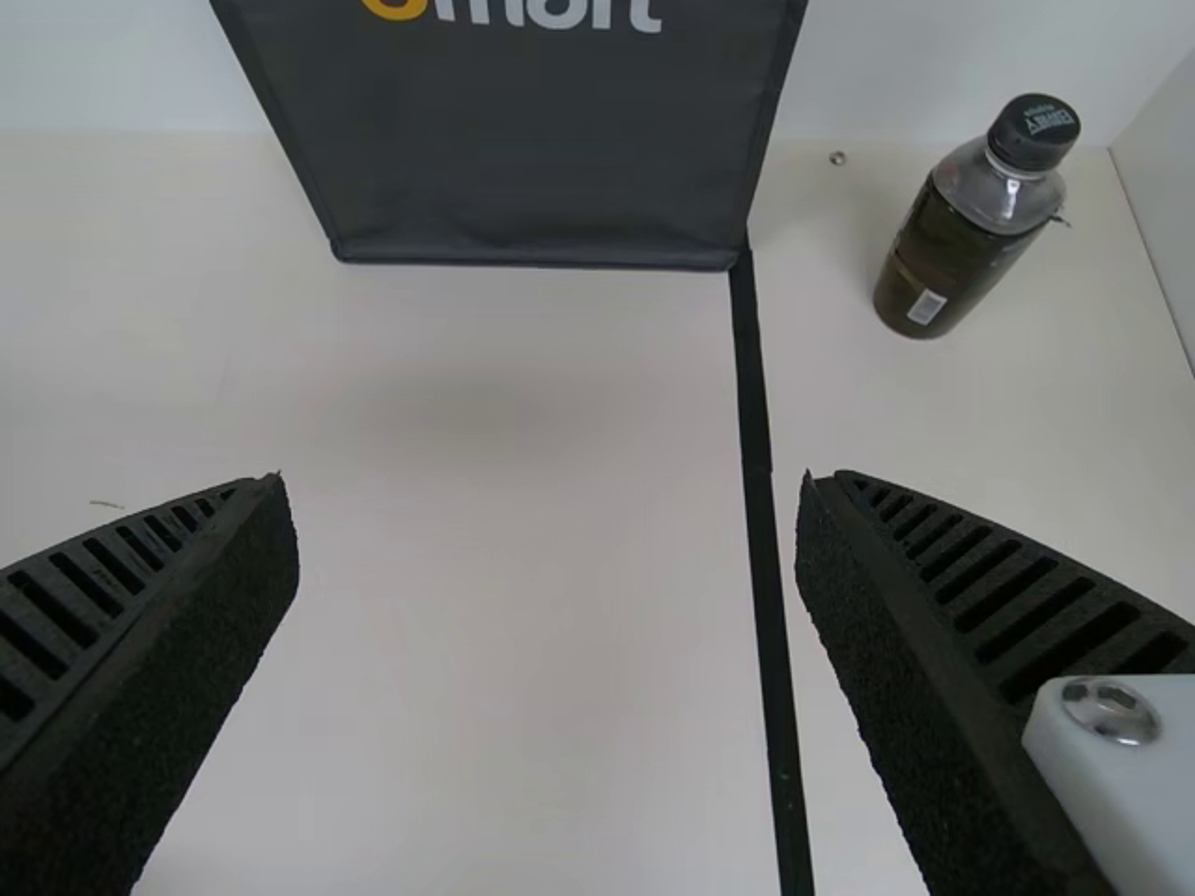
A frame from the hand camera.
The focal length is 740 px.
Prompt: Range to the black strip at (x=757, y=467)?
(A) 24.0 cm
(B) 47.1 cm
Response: B

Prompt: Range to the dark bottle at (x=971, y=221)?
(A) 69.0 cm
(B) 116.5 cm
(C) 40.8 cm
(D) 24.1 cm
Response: C

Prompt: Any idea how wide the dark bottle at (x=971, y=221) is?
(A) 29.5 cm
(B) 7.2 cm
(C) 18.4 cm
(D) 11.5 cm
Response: B

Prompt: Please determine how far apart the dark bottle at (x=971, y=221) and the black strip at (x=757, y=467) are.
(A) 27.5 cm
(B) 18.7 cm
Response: B

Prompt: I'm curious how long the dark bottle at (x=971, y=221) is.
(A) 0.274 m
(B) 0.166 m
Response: B

